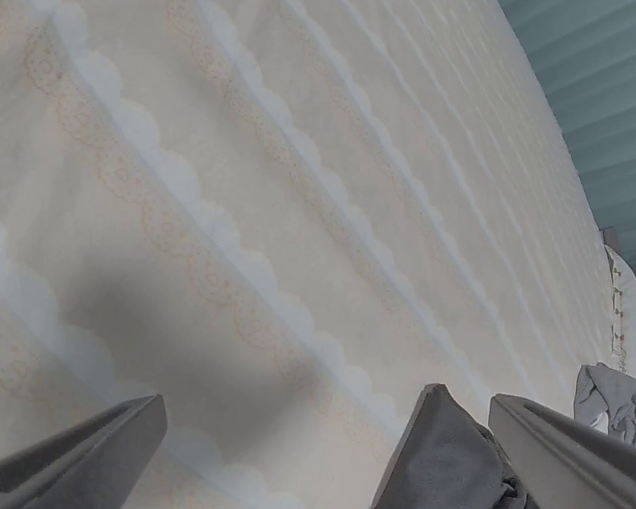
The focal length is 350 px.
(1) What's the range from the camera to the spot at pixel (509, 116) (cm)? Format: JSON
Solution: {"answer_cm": 52.5}
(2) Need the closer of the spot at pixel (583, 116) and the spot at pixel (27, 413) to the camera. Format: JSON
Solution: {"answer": "spot at pixel (27, 413)"}
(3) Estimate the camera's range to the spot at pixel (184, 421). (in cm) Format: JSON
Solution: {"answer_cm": 13.1}
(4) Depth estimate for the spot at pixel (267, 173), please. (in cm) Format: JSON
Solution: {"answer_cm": 18.0}
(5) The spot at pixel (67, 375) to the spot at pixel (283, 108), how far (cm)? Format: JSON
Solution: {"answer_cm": 16.8}
